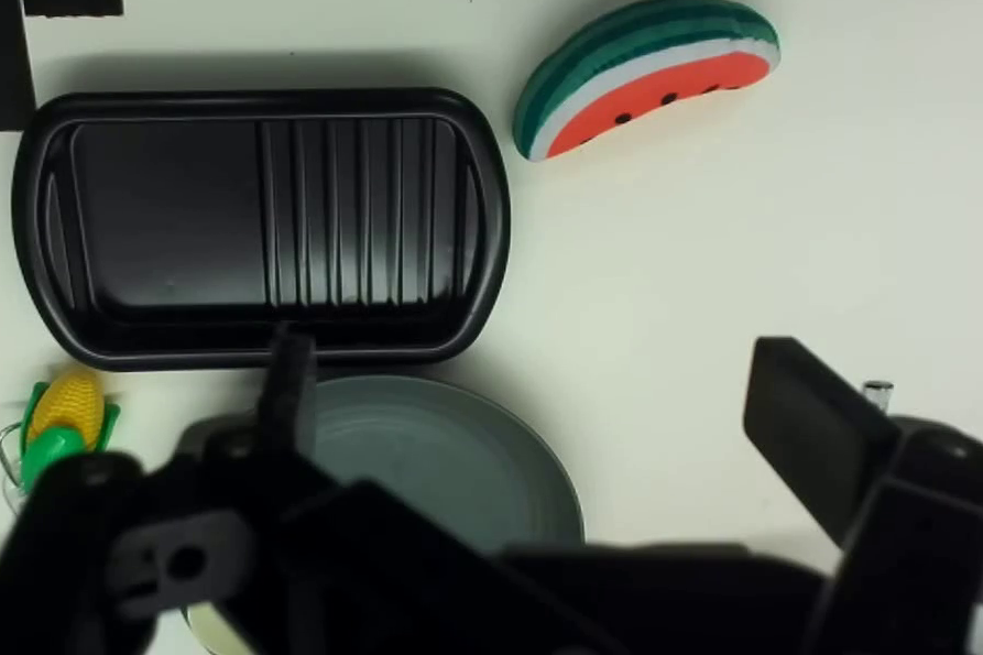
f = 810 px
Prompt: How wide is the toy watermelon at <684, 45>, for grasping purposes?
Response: 5.1 cm.

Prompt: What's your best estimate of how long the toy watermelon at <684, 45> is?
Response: 12.2 cm.

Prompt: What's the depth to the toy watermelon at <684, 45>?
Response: 37.8 cm.

